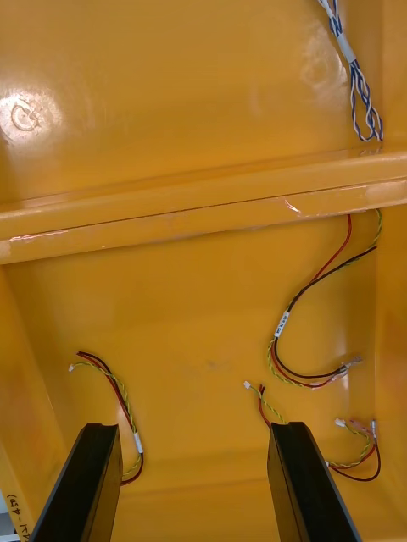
### Can you tell how far the spot at 286,152 is from the camera?
(a) 245 millimetres
(b) 521 millimetres
(a) 245 millimetres

### Looking at this photo, would you say the spot at 337,97 is nearer to the camera than the spot at 175,351?
(a) Yes
(b) No
(a) Yes

### What's the depth of the spot at 52,114 in this frame?
(a) 136 millimetres
(b) 237 millimetres
(b) 237 millimetres

### camera to the spot at 31,95 distance pls
(a) 453 millimetres
(b) 233 millimetres
(b) 233 millimetres

### From where this photo was taken, how far away is the spot at 255,22?
(a) 220 millimetres
(b) 134 millimetres
(c) 82 millimetres
(d) 50 millimetres
(a) 220 millimetres

### So is the spot at 314,124 further from the camera than 350 millimetres, would you say?
(a) No
(b) Yes
(a) No

